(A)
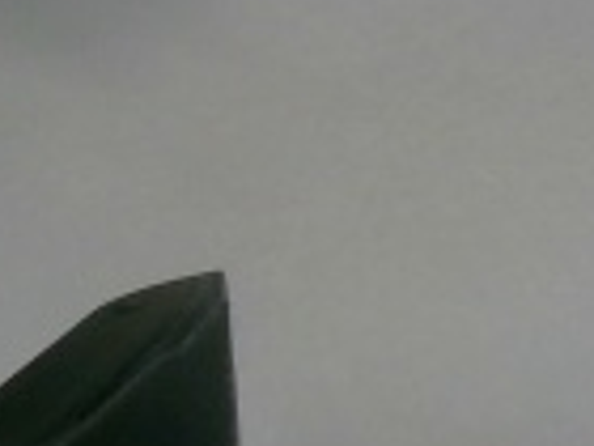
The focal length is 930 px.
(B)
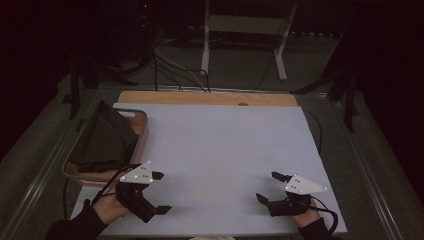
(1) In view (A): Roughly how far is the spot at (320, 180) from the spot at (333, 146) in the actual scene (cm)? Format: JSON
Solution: {"estimate_cm": 1.5}
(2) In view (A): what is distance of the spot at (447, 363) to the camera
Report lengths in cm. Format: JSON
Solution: {"estimate_cm": 19.7}
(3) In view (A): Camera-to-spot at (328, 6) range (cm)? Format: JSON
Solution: {"estimate_cm": 31.9}
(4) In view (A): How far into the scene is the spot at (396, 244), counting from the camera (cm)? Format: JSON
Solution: {"estimate_cm": 22.8}
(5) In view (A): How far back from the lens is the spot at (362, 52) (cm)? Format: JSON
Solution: {"estimate_cm": 29.5}
